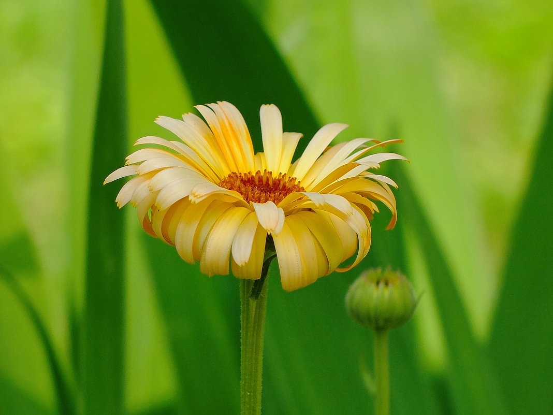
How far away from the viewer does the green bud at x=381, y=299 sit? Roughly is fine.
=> 8 in
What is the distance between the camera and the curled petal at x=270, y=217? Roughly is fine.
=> 6 in
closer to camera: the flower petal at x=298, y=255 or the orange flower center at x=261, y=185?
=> The flower petal
